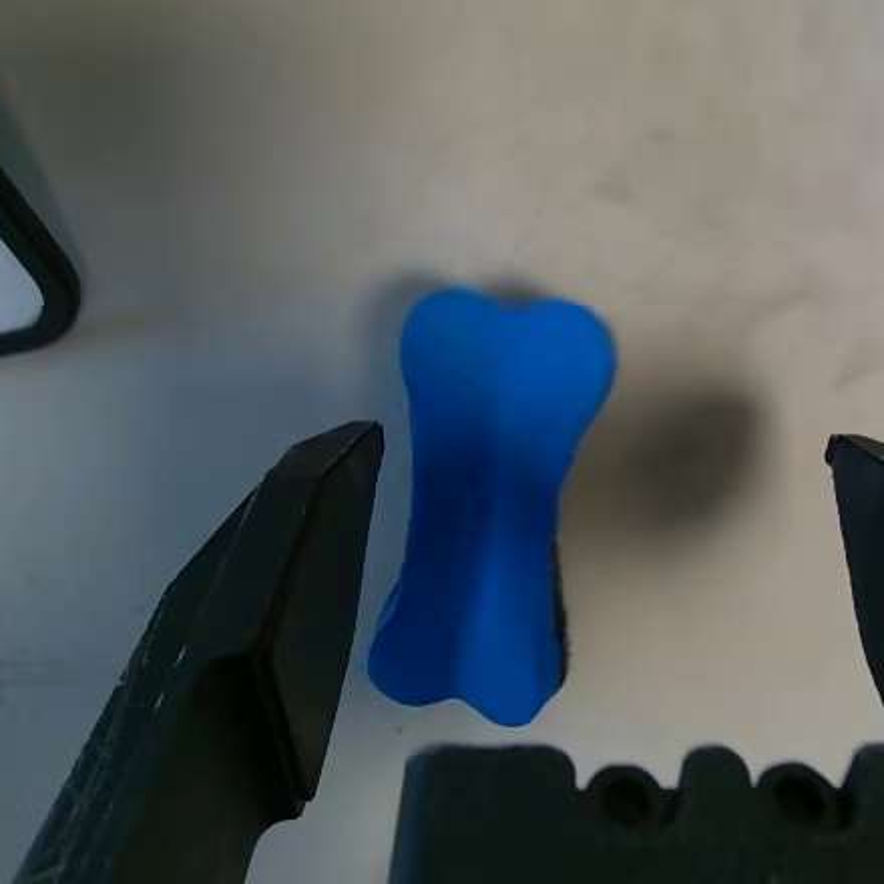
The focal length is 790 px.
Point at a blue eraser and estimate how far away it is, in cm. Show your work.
Pixel: (507, 380)
Opposite edges: (450, 697), (516, 305)
Span in the image = sqrt((516 - 450)^2 + (697 - 305)^2) = 398 px
Physical span: about 6.7 cm
Depth = focal length * physical span / span in the image = 790 * 6.7 / 398 = 13.3 cm
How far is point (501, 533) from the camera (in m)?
0.13
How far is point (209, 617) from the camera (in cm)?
7.6
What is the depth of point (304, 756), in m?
0.08
